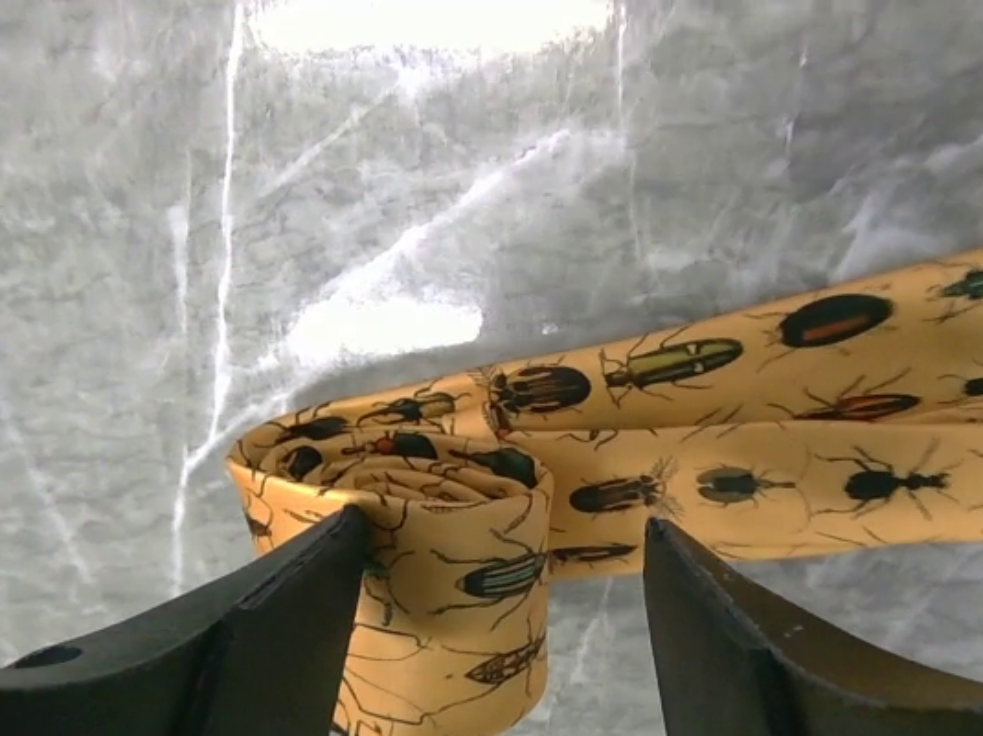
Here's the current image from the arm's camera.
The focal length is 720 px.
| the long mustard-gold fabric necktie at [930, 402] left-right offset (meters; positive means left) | -0.099 |
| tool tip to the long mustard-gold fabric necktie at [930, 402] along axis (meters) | 0.033 |
